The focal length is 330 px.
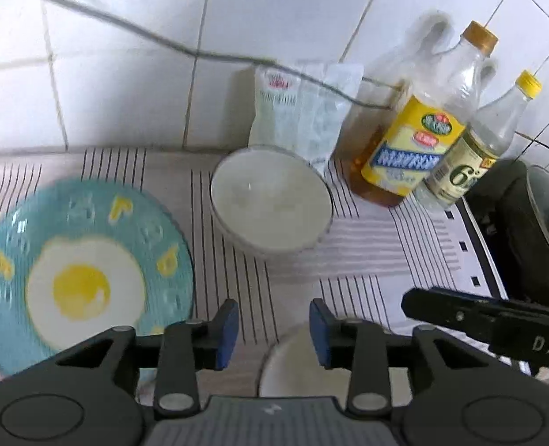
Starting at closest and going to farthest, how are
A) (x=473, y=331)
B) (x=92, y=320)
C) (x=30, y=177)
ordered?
(x=473, y=331), (x=92, y=320), (x=30, y=177)

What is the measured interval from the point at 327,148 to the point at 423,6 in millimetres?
194

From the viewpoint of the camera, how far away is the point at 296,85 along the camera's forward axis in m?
0.303

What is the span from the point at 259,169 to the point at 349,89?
0.409 ft

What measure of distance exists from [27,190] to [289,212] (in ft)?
0.972

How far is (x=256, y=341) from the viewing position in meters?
0.286

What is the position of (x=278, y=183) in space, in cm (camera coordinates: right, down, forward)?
(0.4, -4.1, 34.3)

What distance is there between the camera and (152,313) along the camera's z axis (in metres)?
0.250

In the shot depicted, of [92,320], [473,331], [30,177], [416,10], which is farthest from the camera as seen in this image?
[30,177]

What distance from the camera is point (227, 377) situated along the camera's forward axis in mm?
261

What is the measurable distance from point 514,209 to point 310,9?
1.447 ft

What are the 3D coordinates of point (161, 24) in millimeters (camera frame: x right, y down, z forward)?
(-100, -179, 245)

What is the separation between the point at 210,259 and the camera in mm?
317

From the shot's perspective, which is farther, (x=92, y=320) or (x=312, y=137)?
(x=312, y=137)

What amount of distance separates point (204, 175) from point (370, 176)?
0.197 metres

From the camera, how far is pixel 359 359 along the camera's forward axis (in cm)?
7.7

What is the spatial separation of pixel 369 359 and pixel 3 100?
1.310 ft

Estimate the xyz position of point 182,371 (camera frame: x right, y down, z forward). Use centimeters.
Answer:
(-2.2, 3.5, 7.1)

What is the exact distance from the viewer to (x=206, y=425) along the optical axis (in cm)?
5.2

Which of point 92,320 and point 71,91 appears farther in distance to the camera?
point 71,91

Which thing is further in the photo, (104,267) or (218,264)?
(218,264)

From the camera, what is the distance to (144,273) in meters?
0.268

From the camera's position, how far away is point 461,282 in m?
0.398
